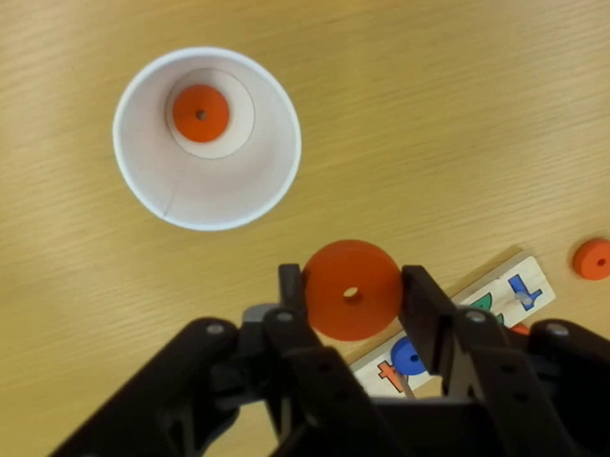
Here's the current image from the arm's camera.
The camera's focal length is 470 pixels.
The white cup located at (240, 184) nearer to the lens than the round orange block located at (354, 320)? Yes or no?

No

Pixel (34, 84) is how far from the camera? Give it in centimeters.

29.3 cm

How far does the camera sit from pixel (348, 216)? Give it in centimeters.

36.7 cm

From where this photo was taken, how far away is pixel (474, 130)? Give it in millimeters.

356 mm

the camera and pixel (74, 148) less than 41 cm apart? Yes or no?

Yes

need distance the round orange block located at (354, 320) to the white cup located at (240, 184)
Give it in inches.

5.4 in

